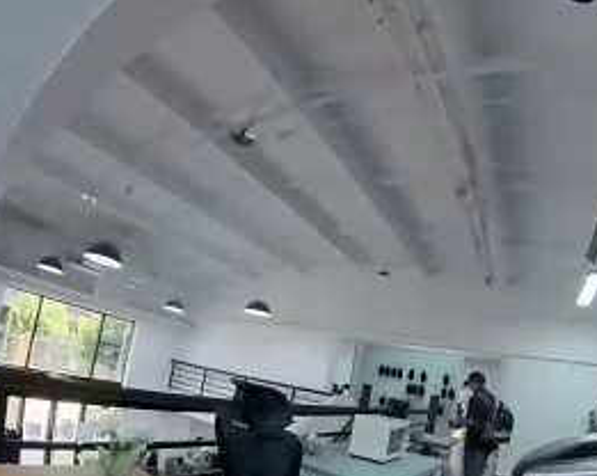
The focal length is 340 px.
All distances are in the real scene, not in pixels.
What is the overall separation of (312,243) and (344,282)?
3.158 feet

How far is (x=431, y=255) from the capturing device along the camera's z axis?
5.466 meters

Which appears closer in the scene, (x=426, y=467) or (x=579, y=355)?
(x=426, y=467)

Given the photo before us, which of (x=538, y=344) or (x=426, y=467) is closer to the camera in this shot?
(x=426, y=467)

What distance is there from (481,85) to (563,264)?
3.336m

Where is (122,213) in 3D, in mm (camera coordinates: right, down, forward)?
(-2828, -473, 5655)

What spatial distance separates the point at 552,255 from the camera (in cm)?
410.1

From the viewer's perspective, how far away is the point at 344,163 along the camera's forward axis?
12.549ft

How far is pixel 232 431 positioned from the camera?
1249 mm

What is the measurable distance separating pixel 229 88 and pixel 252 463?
339.7cm

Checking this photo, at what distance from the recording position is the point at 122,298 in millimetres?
6566

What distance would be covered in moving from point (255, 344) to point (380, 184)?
3.786 metres

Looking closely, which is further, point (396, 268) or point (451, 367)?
point (396, 268)

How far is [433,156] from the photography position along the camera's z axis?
350.1 centimetres

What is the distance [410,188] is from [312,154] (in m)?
1.235

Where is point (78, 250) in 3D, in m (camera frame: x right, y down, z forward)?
(-4.048, 0.053, 6.234)

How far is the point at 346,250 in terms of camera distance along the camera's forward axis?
230.80 inches

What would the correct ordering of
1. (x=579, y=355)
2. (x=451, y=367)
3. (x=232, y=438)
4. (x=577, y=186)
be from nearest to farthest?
(x=232, y=438) < (x=577, y=186) < (x=579, y=355) < (x=451, y=367)

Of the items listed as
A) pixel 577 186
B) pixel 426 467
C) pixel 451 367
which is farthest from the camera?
pixel 451 367

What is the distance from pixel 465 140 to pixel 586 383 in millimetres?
4217

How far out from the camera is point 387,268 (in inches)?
238.03

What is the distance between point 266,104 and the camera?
3.629 meters

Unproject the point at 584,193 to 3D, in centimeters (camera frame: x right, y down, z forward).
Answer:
(286.0, -64.5, 290.9)
